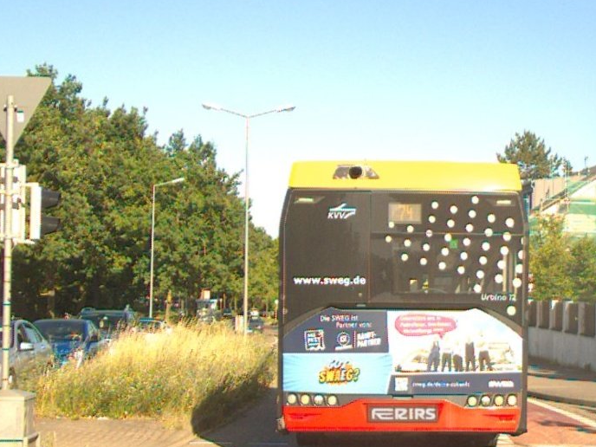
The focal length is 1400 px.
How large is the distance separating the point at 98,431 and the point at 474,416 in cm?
675

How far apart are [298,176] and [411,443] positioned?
9.63ft

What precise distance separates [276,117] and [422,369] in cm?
3854

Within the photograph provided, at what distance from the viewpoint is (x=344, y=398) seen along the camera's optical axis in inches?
537

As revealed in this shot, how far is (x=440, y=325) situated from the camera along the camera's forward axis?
13640 mm

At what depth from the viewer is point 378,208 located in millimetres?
13709

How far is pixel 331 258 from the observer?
1375 cm

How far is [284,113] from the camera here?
5175 centimetres

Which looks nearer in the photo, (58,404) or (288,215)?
(288,215)

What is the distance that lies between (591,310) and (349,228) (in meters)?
29.8

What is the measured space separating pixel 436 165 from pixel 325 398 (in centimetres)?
245

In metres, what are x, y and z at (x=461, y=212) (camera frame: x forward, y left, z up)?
(13.67, -1.61, 0.11)

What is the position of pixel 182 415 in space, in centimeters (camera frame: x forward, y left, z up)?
(1947, 159, -252)

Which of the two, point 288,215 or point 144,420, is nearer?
point 288,215

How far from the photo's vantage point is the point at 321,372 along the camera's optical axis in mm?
13706

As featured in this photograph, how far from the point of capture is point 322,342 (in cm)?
1369

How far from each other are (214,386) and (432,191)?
8.44 metres

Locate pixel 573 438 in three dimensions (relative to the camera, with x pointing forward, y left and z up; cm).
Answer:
(1948, -391, -290)

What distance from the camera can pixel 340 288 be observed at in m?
13.7

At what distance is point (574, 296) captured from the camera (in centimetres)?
4846

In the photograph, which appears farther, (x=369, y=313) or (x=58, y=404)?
(x=58, y=404)
